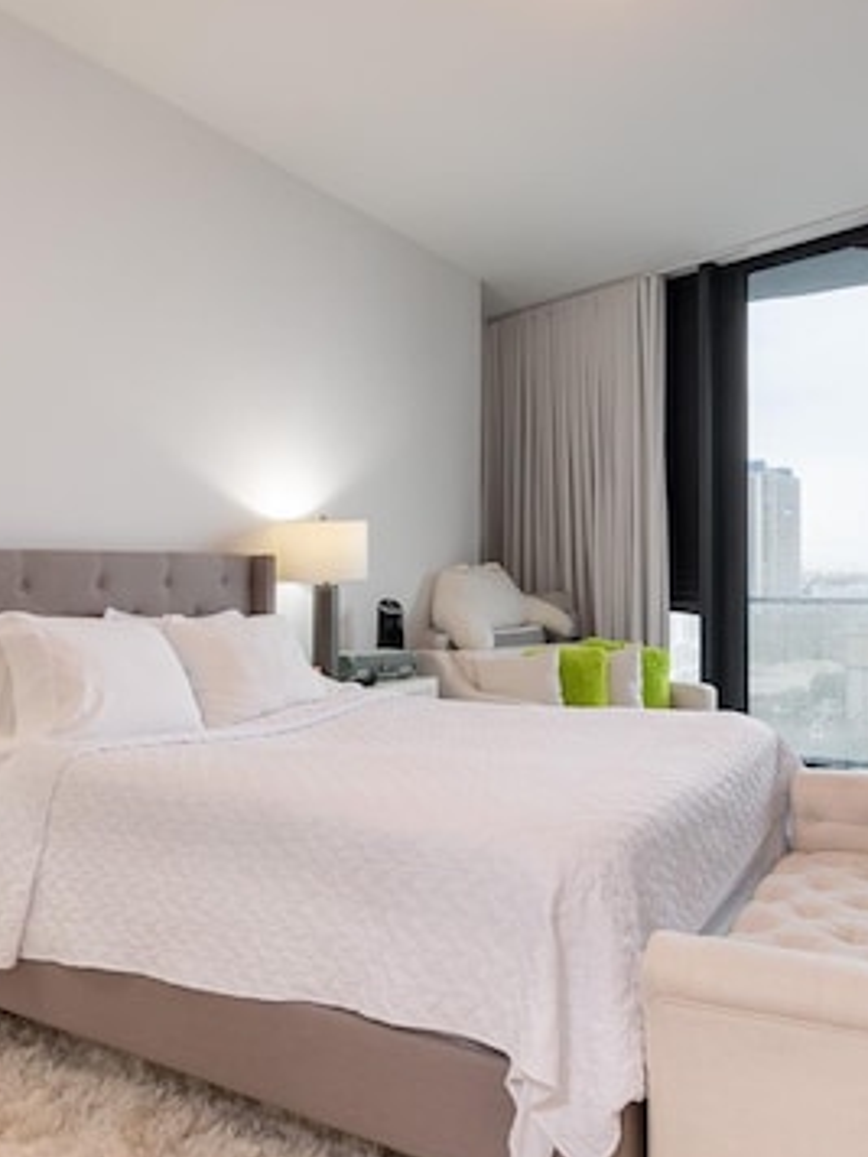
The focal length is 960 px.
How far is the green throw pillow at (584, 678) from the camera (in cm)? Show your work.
Endpoints: (585, 642), (585, 707)
True size ≈ 29.8 cm
Apparent size = 707 - 642 = 65 px
Depth = focal length * true size / apparent size = 960 * 29.8 / 65 = 440.1 cm
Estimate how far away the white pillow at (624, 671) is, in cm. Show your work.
Endpoints: (626, 642), (626, 707)
True size ≈ 30.3 cm
Apparent size = 707 - 642 = 65 px
Depth = focal length * true size / apparent size = 960 * 30.3 / 65 = 447.5 cm
